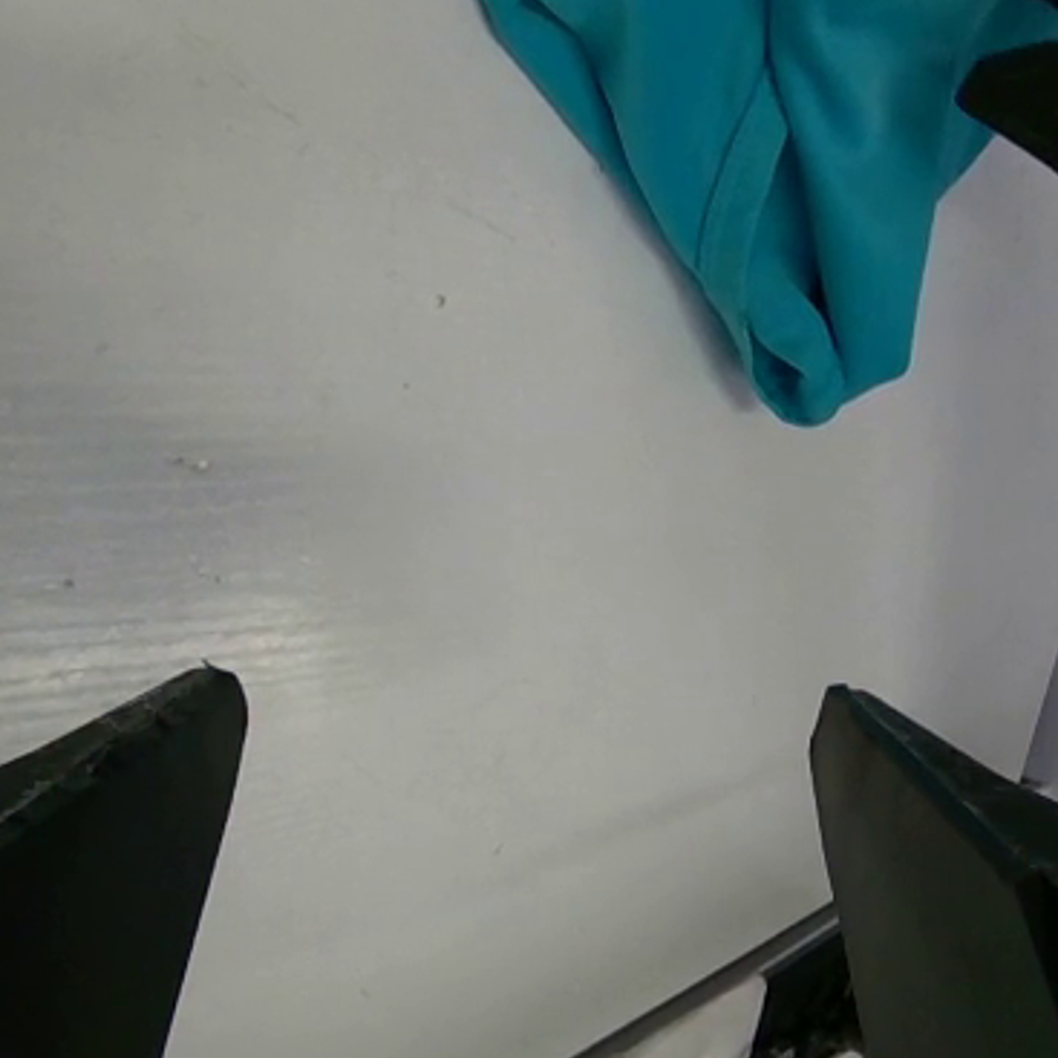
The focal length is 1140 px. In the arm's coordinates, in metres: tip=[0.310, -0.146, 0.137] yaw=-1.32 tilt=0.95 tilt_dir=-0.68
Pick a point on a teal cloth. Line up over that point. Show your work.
Teal cloth: pixel (756, 41)
Going straight down, the gripper lands at: (75, 506)
Offset right in the picture ≈ 0.182 m
Offset up in the picture ≈ 0.093 m
Picture right, in the arm's axes = (cos(yaw), sin(yaw)) = (cos(-1.32), sin(-1.32)) = (0.248, -0.969)
Picture up, in the arm's axes = (-sin(yaw), cos(yaw)) = (0.969, 0.248)
Move = offset right * picture right + offset up * picture up = 0.182 * (0.248, -0.969) + 0.093 * (0.969, 0.248) = (0.135, -0.153) m
New position = tip + move = (0.310, -0.146) + (0.135, -0.153) = (0.445, -0.299) m
Length of the move = sqrt(0.135^2 + (-0.153)^2) = 0.204 m
Lined up before the move (within 0.02 m)? 0.204 >= 0.02, so no
